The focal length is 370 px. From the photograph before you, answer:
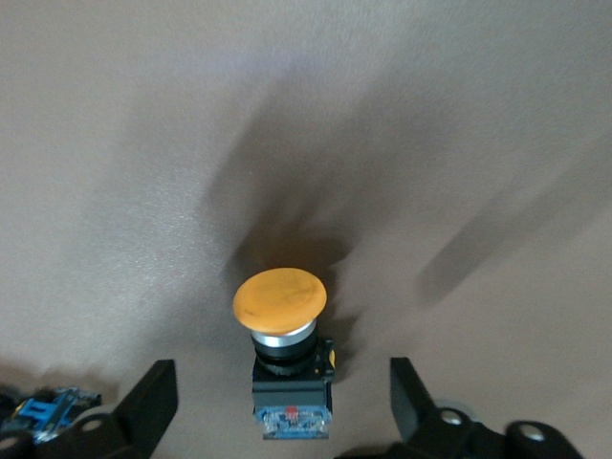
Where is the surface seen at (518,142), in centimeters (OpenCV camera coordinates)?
(8.2, -3.4, 14.3)

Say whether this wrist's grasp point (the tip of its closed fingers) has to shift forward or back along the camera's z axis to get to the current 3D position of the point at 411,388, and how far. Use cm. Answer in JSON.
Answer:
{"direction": "back", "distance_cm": 4.0}

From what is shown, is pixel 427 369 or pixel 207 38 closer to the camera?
pixel 207 38

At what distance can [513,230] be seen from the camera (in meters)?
0.159

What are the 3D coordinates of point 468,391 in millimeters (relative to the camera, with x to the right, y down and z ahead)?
(86, 87, 198)

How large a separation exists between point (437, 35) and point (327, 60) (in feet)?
0.129

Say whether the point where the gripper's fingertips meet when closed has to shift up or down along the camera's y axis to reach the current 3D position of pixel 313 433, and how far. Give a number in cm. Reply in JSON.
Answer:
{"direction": "down", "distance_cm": 3.7}

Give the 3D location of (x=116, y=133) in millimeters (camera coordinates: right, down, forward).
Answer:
(-78, -39, 148)

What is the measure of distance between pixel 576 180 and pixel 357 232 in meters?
0.091

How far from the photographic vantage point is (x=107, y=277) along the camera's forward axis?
178 mm

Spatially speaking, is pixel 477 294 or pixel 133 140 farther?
pixel 477 294

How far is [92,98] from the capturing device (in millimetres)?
143

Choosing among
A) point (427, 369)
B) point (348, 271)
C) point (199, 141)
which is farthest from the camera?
point (427, 369)

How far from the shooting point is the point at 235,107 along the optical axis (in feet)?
0.467

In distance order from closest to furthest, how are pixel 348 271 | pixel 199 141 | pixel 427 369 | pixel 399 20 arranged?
pixel 399 20
pixel 199 141
pixel 348 271
pixel 427 369

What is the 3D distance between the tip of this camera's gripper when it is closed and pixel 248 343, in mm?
35

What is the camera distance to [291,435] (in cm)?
17.8

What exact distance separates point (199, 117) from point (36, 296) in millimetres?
128

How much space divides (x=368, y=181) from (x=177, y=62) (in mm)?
86

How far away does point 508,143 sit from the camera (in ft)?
0.471

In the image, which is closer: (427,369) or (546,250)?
(546,250)

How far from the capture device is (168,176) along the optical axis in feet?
0.509

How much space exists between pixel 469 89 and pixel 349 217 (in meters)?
0.067

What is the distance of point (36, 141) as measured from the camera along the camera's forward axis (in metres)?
0.151

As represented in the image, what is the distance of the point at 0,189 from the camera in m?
0.161

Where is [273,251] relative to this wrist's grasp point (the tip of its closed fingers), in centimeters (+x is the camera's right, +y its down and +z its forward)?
(-0.5, -5.0, 0.5)

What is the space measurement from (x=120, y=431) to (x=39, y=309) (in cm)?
12.0
